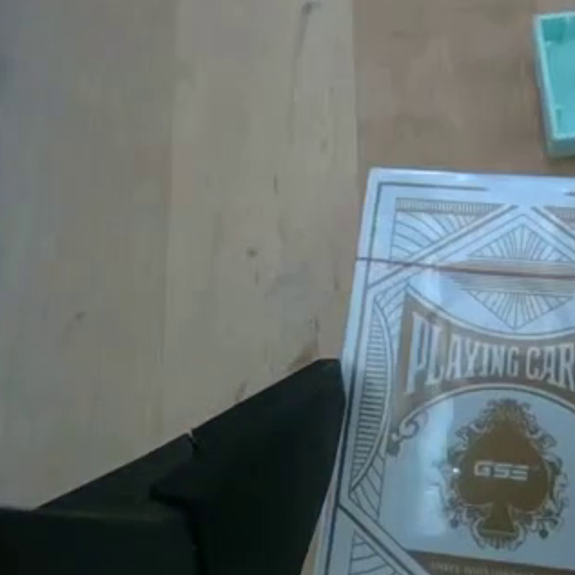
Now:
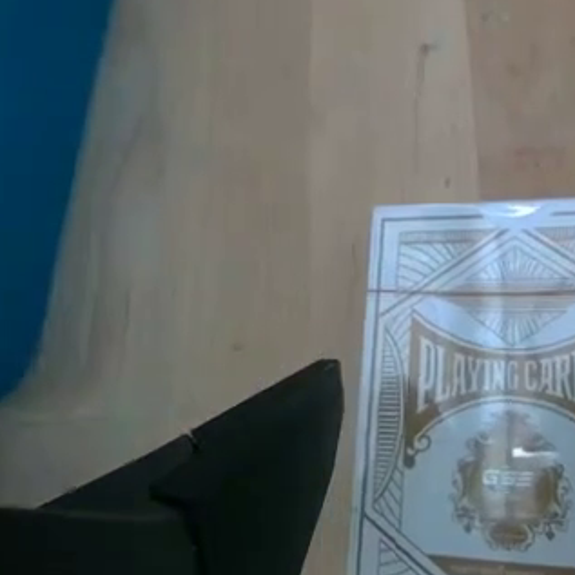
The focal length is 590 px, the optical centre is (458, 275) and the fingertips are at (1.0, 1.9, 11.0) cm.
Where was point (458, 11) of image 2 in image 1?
out of view
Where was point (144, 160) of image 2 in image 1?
out of view
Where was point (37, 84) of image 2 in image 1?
out of view
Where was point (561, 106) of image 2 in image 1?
[443, 74]
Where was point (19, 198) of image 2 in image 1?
out of view
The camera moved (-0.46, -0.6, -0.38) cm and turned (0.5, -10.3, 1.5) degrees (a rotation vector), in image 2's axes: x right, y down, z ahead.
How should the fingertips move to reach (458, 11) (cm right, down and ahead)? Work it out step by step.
In image 1: out of view, so can't triangulate
Depth by eye ≈ 16.2 cm
Right of the camera = (x - centre x) * depth / focal length = (458 - 458) * 16.2 / 590 = 0.0 cm
Down from the camera = (y - centre y) * depth / focal length = (11 - 275) * 16.2 / 590 = -7.2 cm
Offset = (right, down, depth) - fingertips = (0.0, -7.2, 16.2) - (1.0, 1.9, 11.0) = (-1.0, -9.1, 5.2) cm
Would closing now pinch that exact spot? no
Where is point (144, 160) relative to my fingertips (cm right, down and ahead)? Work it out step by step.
In image 1: out of view, so can't triangulate
Depth by eye ≈ 17.4 cm
Right of the camera = (x - centre x) * depth / focal length = (144 - 458) * 17.4 / 590 = -9.3 cm
Down from the camera = (y - centre y) * depth / focal length = (160 - 275) * 17.4 / 590 = -3.4 cm
Offset = (right, down, depth) - fingertips = (-9.3, -3.4, 17.4) - (1.0, 1.9, 11.0) = (-10.3, -5.3, 6.4) cm
Would closing now pinch that exact spot? no
